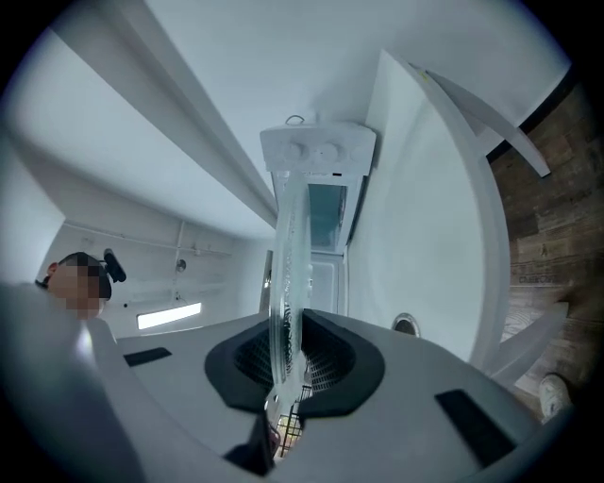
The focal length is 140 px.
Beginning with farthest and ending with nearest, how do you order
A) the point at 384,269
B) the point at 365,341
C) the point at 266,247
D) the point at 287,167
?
the point at 266,247, the point at 287,167, the point at 384,269, the point at 365,341

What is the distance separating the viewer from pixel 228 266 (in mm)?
3522

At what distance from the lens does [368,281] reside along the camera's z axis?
29.3 cm

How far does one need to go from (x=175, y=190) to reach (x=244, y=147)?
71.1 centimetres

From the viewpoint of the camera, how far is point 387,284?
0.674 feet

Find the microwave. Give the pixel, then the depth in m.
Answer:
(319, 155), 0.273 m

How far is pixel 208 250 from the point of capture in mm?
2726

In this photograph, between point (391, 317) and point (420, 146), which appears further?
point (391, 317)

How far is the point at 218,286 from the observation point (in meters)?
3.291

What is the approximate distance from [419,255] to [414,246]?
1.5cm

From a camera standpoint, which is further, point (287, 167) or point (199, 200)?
point (199, 200)

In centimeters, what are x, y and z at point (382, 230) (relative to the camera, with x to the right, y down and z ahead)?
(15.1, -1.8, 24.6)

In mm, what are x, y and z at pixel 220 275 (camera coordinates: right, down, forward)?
(-2155, 941, 3399)

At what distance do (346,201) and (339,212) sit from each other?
230 millimetres

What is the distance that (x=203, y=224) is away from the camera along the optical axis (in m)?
2.076

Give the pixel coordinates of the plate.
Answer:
(288, 274)

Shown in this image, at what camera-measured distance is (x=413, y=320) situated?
12.1cm

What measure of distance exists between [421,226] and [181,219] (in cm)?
273.6

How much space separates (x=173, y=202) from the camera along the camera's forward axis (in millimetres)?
1138
